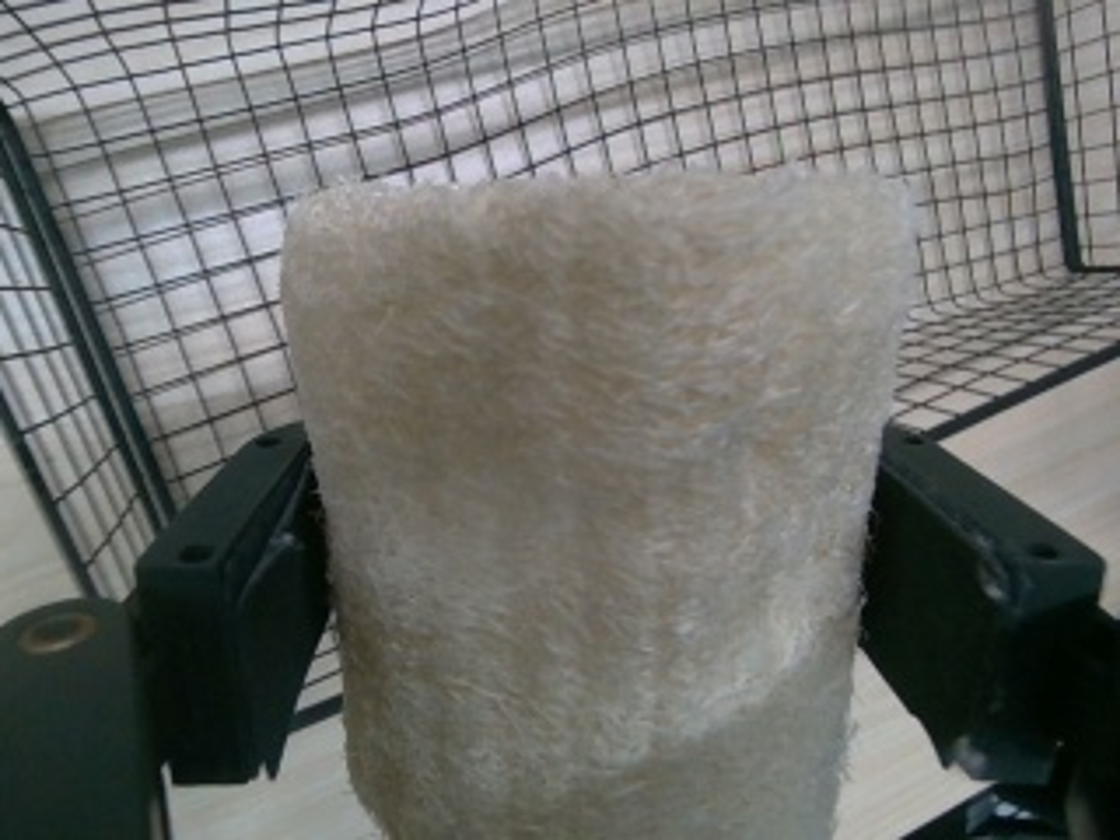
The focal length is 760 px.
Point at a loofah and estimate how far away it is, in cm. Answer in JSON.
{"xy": [593, 351], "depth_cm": 6.2}
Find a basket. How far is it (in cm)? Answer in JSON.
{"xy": [103, 138], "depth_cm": 19.6}
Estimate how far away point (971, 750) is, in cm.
7.0
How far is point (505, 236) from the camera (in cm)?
6.0
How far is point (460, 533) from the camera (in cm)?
7.0
